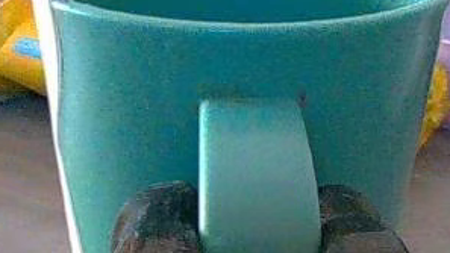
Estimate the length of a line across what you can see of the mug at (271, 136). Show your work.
Actual span ≈ 7.0 cm
Edges: (51, 112), (414, 152)
Apparent span = √((414 - 51)² + (152 - 112)²) = 365 px
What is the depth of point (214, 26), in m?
0.089
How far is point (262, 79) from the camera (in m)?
0.091
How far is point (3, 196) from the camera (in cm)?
27.6
